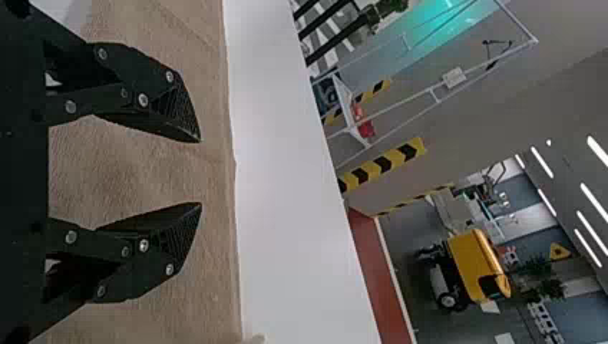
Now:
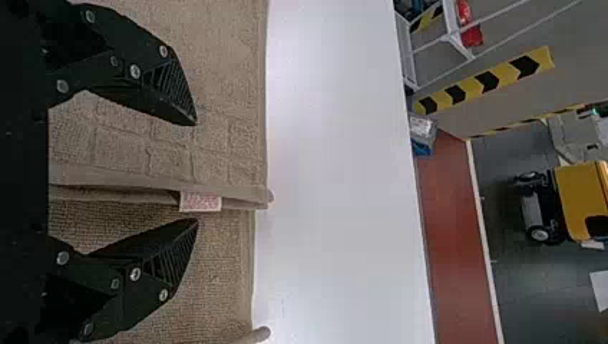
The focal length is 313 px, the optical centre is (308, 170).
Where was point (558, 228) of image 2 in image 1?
[461, 292]
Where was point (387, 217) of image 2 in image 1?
[328, 220]
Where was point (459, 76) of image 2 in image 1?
[361, 160]
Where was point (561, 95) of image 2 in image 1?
[437, 174]
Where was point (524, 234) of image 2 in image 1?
[435, 303]
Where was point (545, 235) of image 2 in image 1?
[452, 301]
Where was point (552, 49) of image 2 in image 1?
[424, 138]
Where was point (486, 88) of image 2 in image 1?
[383, 169]
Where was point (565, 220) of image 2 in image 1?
[464, 283]
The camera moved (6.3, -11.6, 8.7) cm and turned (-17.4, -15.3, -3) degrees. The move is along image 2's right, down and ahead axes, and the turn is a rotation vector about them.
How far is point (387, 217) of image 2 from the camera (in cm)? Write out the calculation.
In image 1: (328, 220)
Lens distortion: small
Without the rotation = (328, 220) rotated by (17.4, 15.3, 3) degrees = (416, 127)
Parallax in y = 127 - 217 = -90 px
Pixels from centre = 127 - 170 = -43 px
Depth = (focal length · move down - pixels from centre · move ahead) / parallax = (313 · (-11.6) - (-43) · 8.7) / (-90) = (-3630.8 - (-374.1)) / (-90) = -3256.7 / (-90) = 36.2 cm
